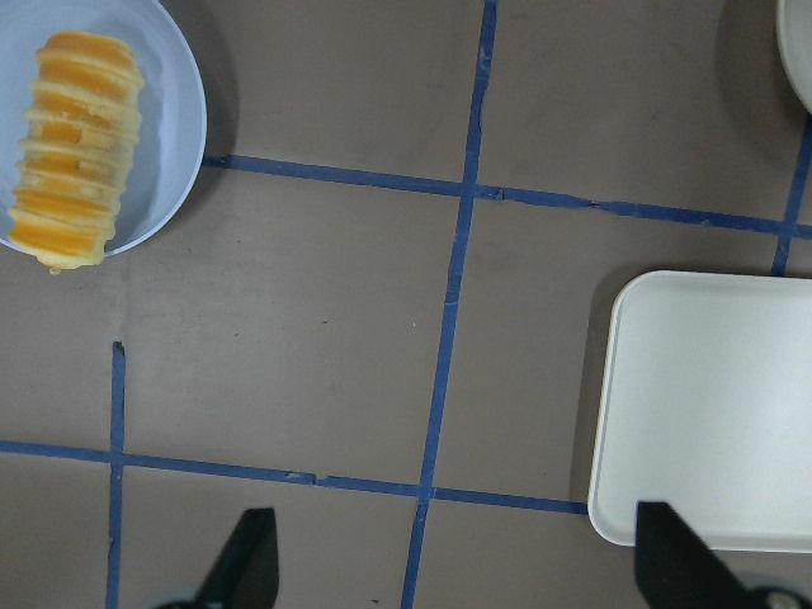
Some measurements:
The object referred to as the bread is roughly 15.5 cm long.
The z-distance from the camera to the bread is 37.1 cm.
